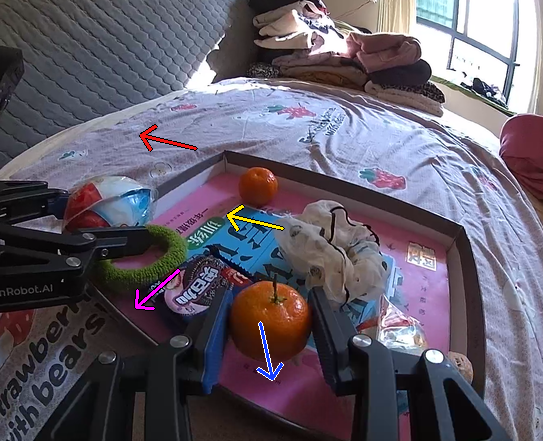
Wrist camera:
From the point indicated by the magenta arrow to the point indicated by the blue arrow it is 10.7 centimeters.
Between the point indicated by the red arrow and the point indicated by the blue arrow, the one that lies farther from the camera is the point indicated by the red arrow.
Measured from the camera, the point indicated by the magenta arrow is 15.2 centimeters away.
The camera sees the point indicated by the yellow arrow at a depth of 24.7 centimeters.
